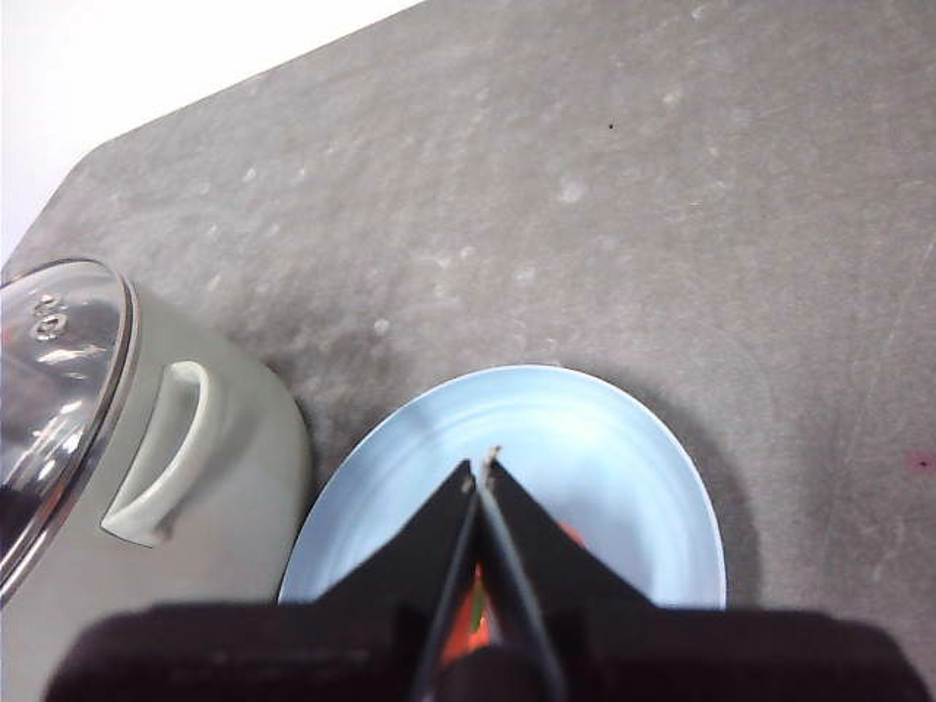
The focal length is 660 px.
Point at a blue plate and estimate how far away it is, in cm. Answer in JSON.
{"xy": [590, 452], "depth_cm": 29.9}
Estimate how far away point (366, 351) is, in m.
0.414
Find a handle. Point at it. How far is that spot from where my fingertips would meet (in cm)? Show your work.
Where the fingertips would meet: at (479, 476), depth ≈ 13.4 cm
Handle: at (135, 518), depth ≈ 24.3 cm
Ahead = object depth - fingertip depth = 24.3 - 13.4 = 10.9 cm
Right of the fingertips ≈ -12.6 cm
Down from the fingertips ≈ 3.6 cm
Distance = √(ahead² + right² + down²) = √(10.9² + (-12.6)² + 3.6²) = 17.0 cm
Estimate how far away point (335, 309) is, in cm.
45.3
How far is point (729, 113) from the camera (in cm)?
37.9
